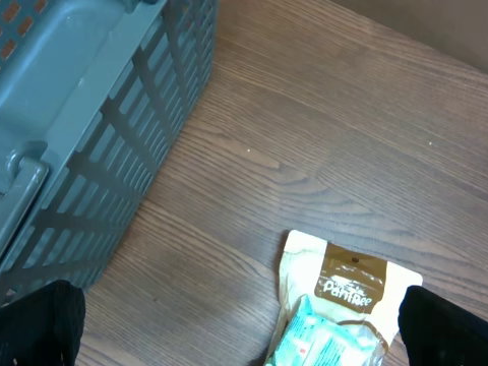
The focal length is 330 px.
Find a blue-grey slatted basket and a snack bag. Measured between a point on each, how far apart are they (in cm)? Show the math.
Blue-grey slatted basket: pixel (59, 81), depth ~ 42.0 cm
Snack bag: pixel (344, 288), depth ~ 35.2 cm
Gap in the image plane ~ 41.9 cm
Depth gap = 42.0 - 35.2 = 6.8 cm
Distance = sqrt(gap in the image plane**2 + depth gap**2) = sqrt(41.9**2 + 6.8**2) = 42.4 cm
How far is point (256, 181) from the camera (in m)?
0.419
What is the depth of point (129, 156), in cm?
26.0
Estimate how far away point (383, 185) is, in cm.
42.0
